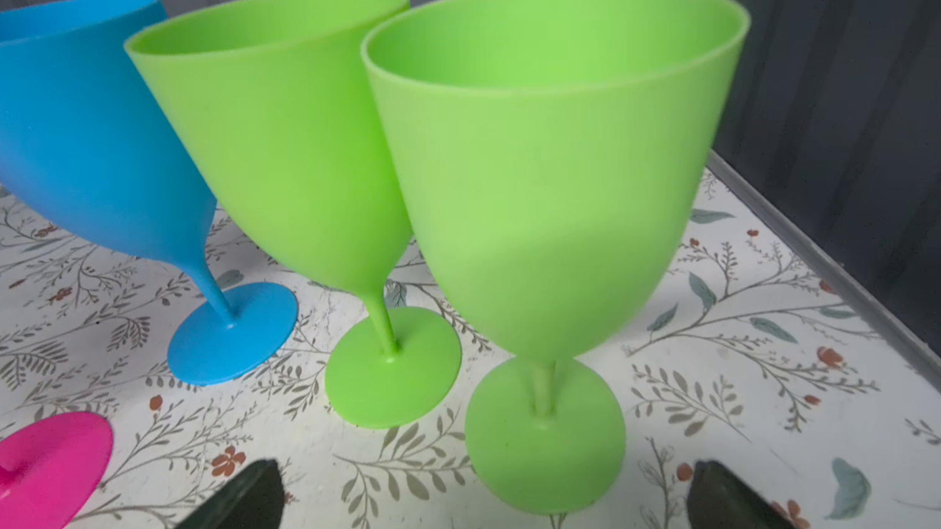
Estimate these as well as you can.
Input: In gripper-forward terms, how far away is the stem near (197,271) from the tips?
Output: Roughly 13.2 centimeters ahead of the tips.
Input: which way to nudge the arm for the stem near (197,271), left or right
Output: Left, that's it.
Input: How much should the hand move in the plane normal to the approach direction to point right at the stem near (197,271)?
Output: Go 14.9 centimeters to the left and 2.4 centimeters down.
